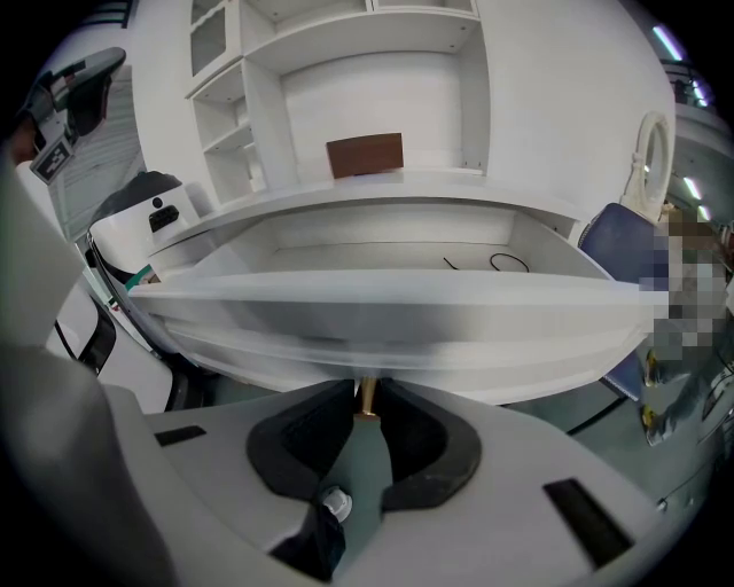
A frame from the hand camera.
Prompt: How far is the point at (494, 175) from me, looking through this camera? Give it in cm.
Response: 38.2

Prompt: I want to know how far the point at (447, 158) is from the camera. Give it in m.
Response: 0.533

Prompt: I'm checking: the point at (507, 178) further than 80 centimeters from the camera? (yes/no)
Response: no

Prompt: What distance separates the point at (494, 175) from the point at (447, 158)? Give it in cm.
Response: 24.1

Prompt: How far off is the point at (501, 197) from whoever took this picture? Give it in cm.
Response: 14.7

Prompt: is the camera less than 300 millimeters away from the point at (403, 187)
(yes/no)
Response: yes

